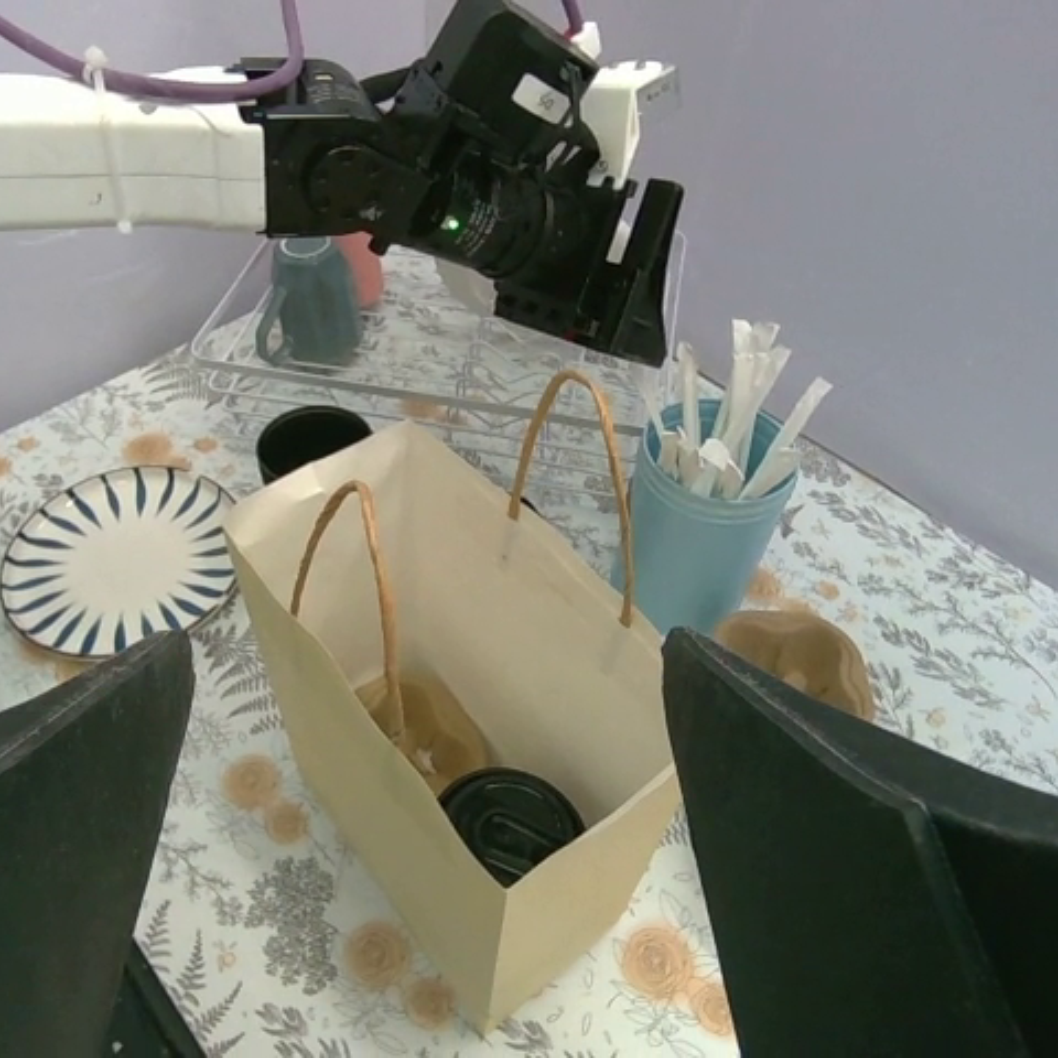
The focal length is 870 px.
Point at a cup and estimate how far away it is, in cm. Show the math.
Position in the image: (311, 303)
Endpoints: (270, 300), (358, 300)
Size in pixels = 358 - 270 = 88 px
Physical size: about 8.5 cm
Depth = focal length * physical size / size in pixels = 870 * 8.5 / 88 = 84.0 cm
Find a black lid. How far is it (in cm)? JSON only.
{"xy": [508, 814], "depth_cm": 46.3}
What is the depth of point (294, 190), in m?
0.38
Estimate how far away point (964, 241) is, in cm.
65.2
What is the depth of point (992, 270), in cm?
64.6
